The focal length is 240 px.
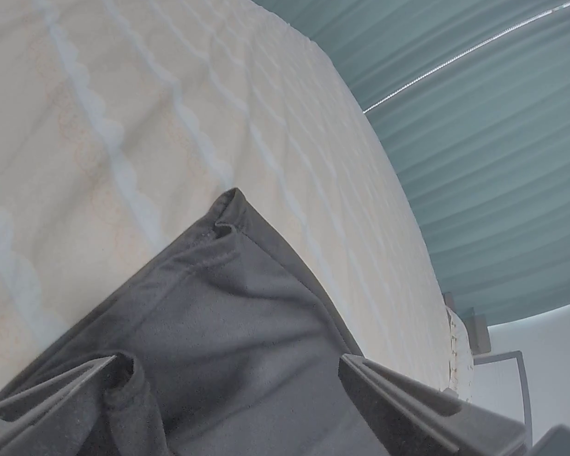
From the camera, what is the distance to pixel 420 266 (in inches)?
32.48

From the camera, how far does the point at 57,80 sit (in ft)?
0.31

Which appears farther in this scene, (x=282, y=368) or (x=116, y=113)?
(x=282, y=368)

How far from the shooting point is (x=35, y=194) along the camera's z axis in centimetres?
7.5

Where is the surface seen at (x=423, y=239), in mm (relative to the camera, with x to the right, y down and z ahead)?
(688, 49, 1151)

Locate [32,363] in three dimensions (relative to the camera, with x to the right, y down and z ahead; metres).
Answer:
(-0.102, 0.057, 0.054)

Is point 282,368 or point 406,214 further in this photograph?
point 406,214

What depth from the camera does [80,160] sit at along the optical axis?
0.10 meters

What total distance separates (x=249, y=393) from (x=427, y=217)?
5.214ft

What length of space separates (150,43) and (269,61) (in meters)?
0.26

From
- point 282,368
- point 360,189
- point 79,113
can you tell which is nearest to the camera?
point 79,113

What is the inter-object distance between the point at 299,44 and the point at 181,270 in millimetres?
838

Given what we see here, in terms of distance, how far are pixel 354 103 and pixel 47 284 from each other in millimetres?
1156

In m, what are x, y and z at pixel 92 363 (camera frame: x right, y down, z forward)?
(-0.070, 0.051, 0.062)

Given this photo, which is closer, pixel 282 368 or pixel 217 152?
pixel 282 368

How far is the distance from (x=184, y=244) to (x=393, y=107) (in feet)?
4.91

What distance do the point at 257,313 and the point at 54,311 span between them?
123mm

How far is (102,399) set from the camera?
0.196 ft

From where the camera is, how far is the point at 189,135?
171 mm

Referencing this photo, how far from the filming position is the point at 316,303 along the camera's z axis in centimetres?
21.2

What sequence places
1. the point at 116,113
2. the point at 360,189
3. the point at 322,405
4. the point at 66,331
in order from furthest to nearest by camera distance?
the point at 360,189, the point at 322,405, the point at 116,113, the point at 66,331

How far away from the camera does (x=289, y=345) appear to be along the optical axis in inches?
6.80

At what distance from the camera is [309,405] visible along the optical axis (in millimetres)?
170
